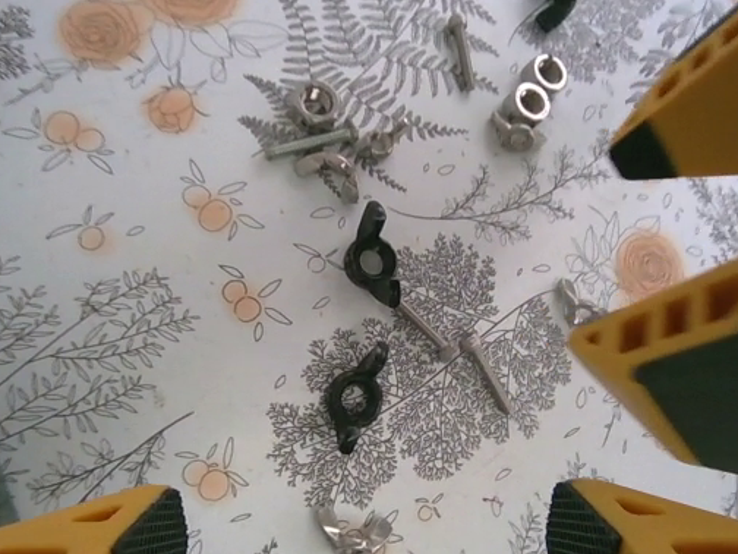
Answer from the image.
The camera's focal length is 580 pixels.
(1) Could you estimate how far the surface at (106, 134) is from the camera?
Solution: Estimated at 20.8 cm.
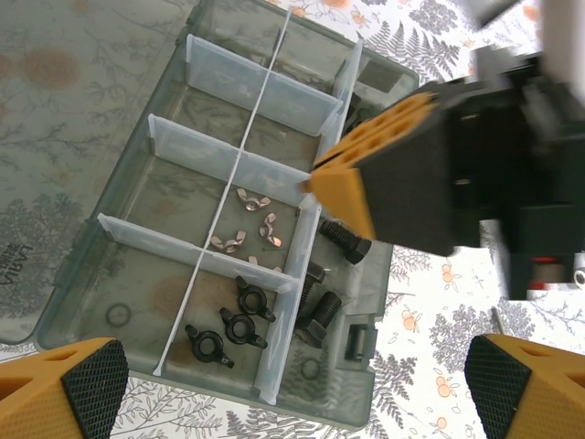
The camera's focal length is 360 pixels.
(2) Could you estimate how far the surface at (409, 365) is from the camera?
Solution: Estimated at 29.4 cm.
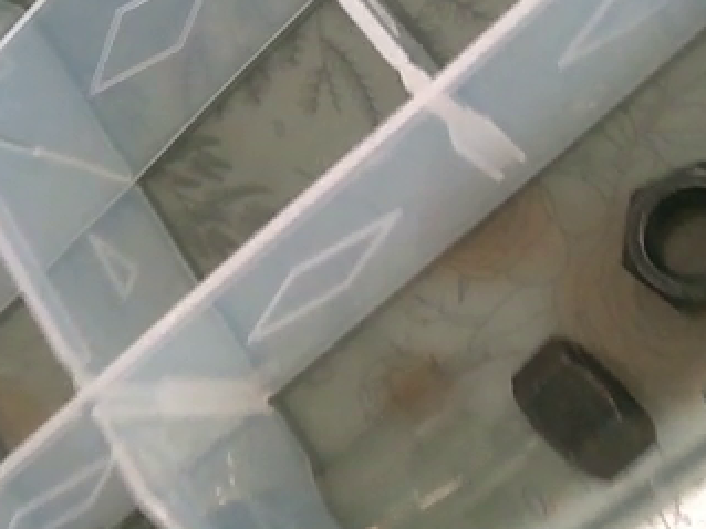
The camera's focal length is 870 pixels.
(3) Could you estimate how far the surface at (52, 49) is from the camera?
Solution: Estimated at 17.0 cm.
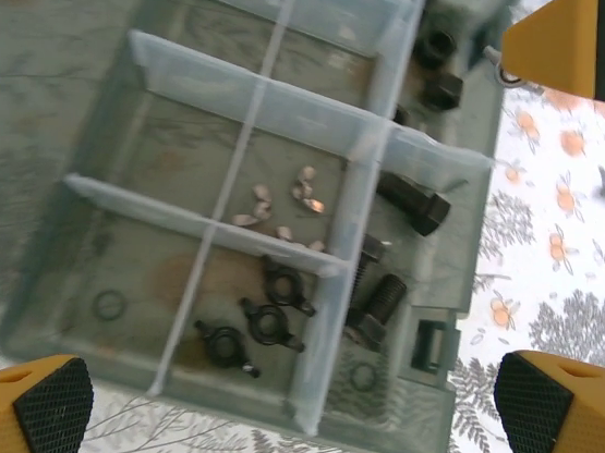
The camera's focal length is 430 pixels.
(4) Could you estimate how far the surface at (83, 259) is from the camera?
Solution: Estimated at 22.0 cm.
